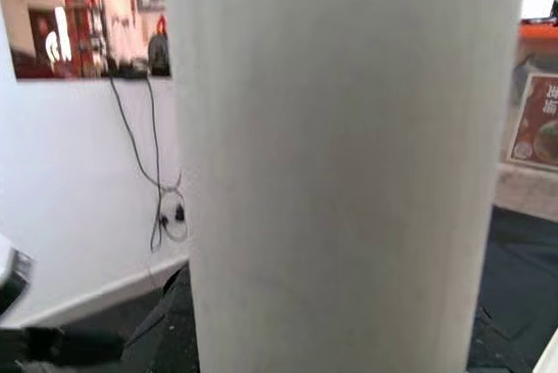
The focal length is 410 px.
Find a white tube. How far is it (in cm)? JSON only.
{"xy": [343, 92], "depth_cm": 4.4}
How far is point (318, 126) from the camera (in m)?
0.045
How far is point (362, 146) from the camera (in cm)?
4.6
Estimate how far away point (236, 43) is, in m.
0.045
